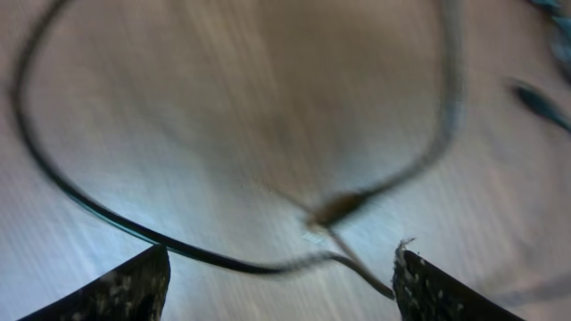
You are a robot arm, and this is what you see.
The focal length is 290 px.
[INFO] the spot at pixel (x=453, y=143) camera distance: 191 millimetres
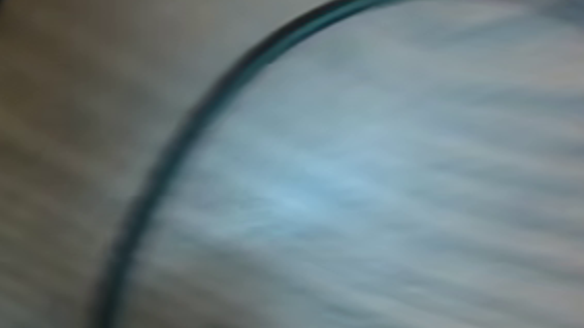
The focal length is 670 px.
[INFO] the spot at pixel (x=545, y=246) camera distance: 156 millimetres
